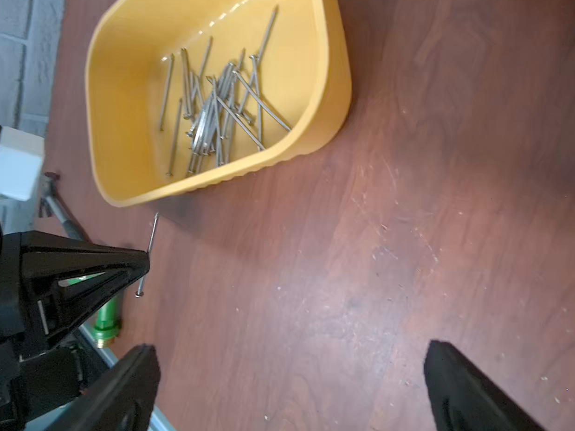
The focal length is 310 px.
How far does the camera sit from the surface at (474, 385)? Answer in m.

0.077 meters.

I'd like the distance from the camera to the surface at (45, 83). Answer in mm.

564 millimeters.

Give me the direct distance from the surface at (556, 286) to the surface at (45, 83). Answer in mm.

754 millimeters.

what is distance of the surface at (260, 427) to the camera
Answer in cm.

27.3 centimeters.

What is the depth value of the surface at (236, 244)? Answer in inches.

10.9 inches.

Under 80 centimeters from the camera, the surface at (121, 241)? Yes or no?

Yes.

